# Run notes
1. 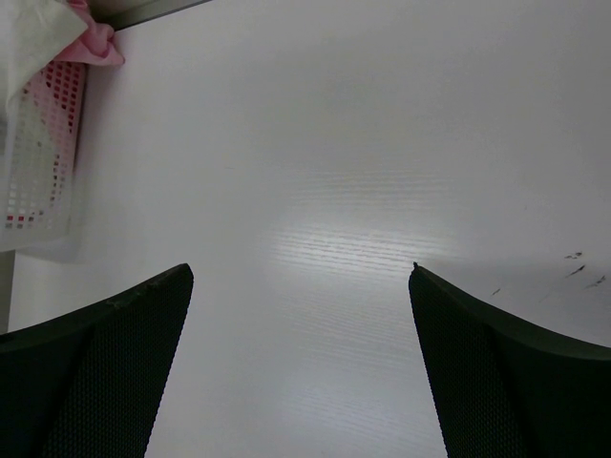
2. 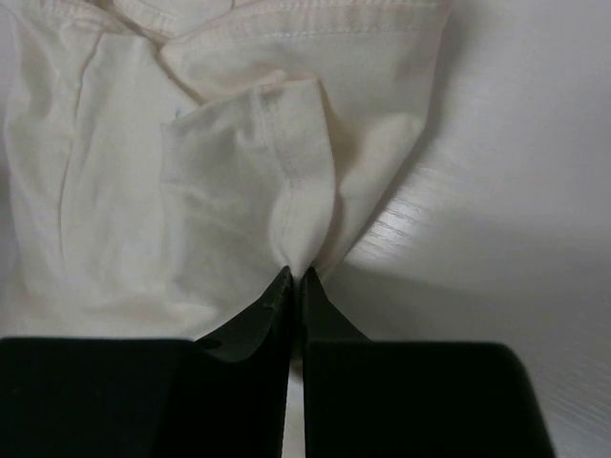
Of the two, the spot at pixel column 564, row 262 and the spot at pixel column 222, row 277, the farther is the spot at pixel column 222, row 277.
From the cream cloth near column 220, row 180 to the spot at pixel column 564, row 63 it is 12 cm.
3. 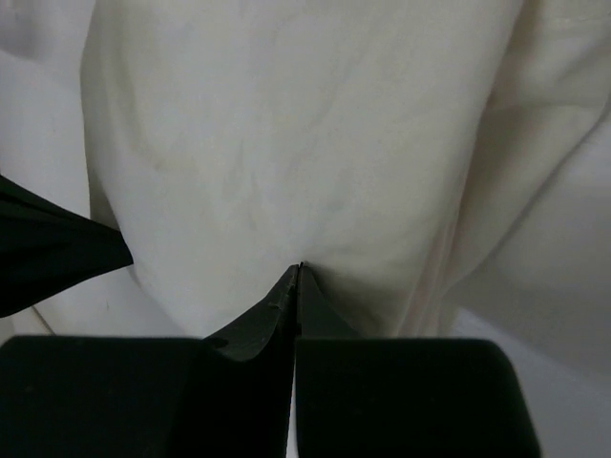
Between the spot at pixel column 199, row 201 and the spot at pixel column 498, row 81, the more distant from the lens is the spot at pixel column 199, row 201.
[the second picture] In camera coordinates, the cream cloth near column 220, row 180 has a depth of 15 cm.
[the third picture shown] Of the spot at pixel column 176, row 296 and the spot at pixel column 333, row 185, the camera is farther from the spot at pixel column 176, row 296.
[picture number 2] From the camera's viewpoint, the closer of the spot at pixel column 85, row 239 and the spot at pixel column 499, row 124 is the spot at pixel column 499, row 124.
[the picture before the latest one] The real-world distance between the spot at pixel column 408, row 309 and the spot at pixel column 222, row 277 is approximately 7 cm.
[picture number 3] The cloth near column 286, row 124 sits 13 cm from the camera.
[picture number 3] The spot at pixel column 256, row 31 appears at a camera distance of 13 cm.
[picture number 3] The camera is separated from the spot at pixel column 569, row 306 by 12 cm.
